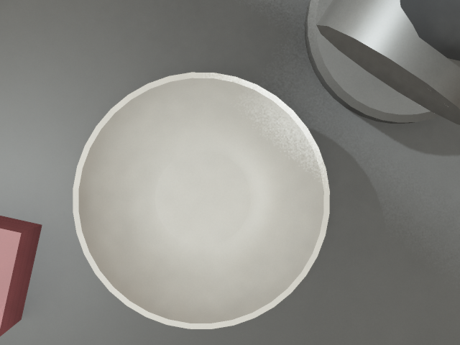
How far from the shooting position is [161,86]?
63.9cm

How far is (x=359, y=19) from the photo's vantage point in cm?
48.5

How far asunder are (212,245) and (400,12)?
23.5 cm

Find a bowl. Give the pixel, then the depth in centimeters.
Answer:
(201,200), 67.5 centimeters

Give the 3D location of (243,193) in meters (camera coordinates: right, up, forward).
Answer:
(0.007, -0.012, 0.675)

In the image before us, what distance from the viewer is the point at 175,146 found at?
674 mm

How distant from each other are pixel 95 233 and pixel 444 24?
276 mm

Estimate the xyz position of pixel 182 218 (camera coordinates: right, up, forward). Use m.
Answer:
(-0.026, -0.025, 0.675)

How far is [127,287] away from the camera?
0.649 metres

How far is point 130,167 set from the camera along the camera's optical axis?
0.669m

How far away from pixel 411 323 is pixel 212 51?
18.7 centimetres

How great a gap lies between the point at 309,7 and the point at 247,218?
120mm

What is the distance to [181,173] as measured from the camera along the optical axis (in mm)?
675

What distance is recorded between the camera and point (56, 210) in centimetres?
67.9

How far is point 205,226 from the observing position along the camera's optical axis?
2.215 ft
